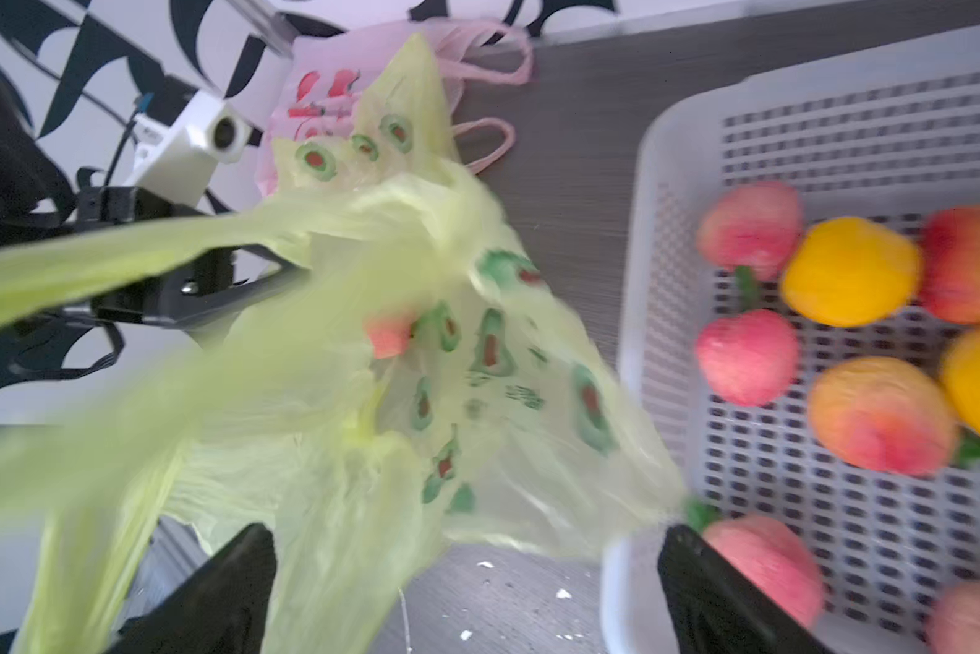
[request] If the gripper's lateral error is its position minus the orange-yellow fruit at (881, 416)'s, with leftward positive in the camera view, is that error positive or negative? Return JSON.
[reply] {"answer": "positive"}
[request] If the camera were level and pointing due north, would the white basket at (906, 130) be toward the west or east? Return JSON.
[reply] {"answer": "east"}
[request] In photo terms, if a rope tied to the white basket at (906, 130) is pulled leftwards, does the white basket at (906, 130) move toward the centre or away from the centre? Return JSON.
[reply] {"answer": "toward the centre"}
